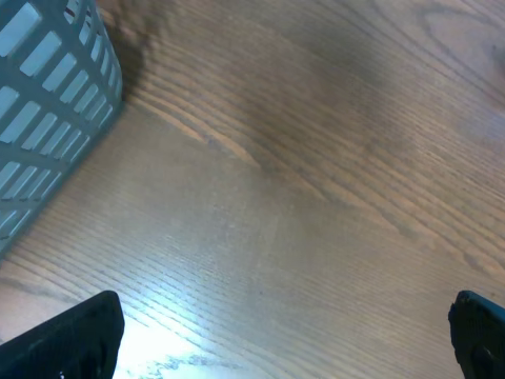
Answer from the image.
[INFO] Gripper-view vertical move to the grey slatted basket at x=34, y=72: Up
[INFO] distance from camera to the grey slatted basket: 0.17 m
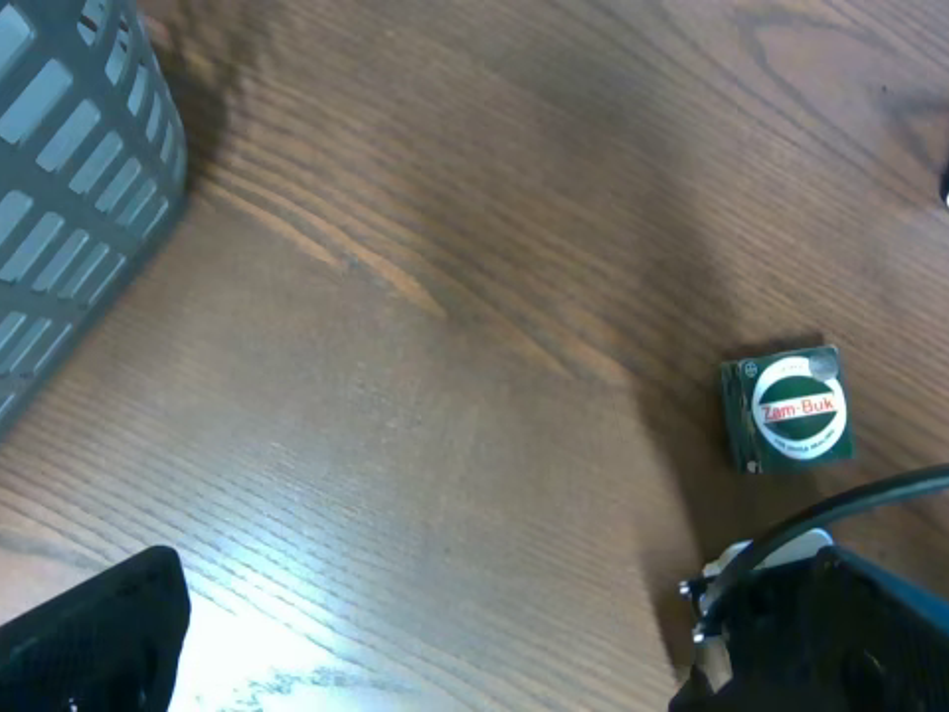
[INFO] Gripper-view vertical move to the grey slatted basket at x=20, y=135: Up
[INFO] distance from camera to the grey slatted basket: 0.17 m
